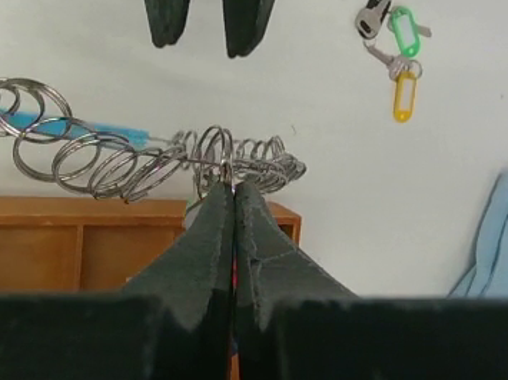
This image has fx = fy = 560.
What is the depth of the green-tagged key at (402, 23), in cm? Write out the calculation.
Actual size: about 4.9 cm
Endpoints: (395, 7), (415, 53)
Size in the image = sqrt((415 - 395)^2 + (53 - 7)^2) = 50 px
Depth = focal length * actual size / size in the image = 560 * 4.9 / 50 = 54.9 cm
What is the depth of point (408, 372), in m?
0.032
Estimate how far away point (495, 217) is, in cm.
59.2
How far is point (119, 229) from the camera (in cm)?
43.3
